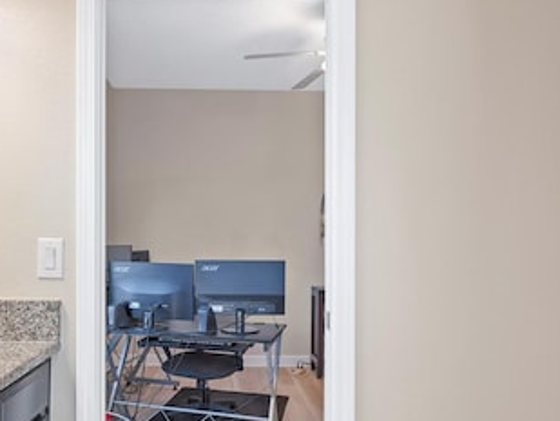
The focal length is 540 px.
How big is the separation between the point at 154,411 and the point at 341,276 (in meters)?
2.60

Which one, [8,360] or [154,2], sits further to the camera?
[154,2]

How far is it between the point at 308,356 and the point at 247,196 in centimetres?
174

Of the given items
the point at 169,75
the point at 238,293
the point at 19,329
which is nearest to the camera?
the point at 19,329

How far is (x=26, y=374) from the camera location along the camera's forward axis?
4.71 ft

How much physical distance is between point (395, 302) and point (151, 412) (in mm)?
2617

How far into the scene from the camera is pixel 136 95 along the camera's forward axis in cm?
544

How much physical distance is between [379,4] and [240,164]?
372cm

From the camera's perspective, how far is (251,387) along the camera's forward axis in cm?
458

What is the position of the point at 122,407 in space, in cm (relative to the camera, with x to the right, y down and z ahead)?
(-117, 145, 380)

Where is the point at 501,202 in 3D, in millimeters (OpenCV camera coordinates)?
(726, -21, 1908)

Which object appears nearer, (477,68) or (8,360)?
(8,360)

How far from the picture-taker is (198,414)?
3.70m

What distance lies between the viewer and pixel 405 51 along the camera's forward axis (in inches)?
74.5

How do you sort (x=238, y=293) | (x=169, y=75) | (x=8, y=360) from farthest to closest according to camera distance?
(x=169, y=75)
(x=238, y=293)
(x=8, y=360)

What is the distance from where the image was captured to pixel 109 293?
3.23m

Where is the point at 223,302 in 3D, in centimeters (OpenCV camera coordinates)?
(-34, 55, 316)

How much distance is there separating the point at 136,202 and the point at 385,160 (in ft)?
12.8

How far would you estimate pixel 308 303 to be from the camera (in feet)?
18.2

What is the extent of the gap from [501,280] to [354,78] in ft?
2.72

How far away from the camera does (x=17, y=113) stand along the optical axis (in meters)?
1.71

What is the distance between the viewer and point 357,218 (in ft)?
6.02
